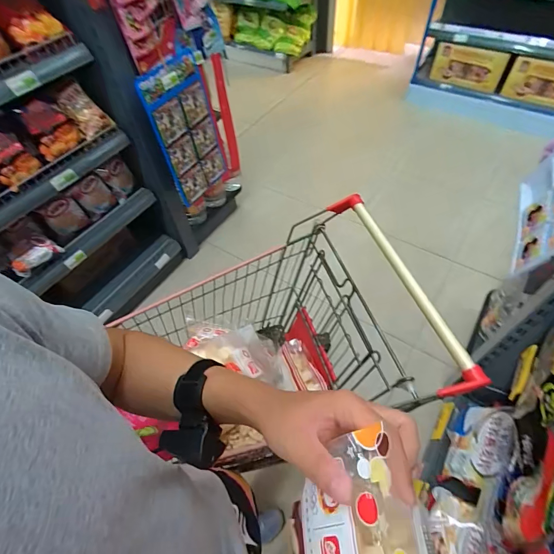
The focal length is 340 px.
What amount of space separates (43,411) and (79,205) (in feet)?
4.695

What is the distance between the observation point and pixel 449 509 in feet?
3.318

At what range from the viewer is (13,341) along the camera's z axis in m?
0.220

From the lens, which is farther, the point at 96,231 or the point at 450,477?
the point at 96,231

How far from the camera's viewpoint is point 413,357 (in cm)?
161.6

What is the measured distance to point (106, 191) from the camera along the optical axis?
1.452 m

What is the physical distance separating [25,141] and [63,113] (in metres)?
0.158

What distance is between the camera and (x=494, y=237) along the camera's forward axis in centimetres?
204.3

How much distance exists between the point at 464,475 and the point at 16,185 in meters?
1.709

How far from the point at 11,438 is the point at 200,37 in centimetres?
152.5

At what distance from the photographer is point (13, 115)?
3.477ft

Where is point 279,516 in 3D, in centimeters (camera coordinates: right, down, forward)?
(0.9, 88.4, 123.9)

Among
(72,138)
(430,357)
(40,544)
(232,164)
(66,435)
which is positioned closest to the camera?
(40,544)

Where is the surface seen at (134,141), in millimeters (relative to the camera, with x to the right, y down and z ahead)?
(-586, -559, 1382)

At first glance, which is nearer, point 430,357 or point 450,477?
point 450,477

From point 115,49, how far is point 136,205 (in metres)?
0.639

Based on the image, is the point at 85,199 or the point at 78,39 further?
the point at 85,199

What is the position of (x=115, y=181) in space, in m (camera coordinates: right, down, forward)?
(-0.697, -0.411, 1.454)

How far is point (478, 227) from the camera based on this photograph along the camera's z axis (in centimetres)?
213.5

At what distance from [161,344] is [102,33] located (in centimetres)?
115.4

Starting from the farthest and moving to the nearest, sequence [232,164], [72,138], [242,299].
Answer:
[232,164], [72,138], [242,299]

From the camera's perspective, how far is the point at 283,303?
1.109m

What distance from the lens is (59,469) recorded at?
201mm
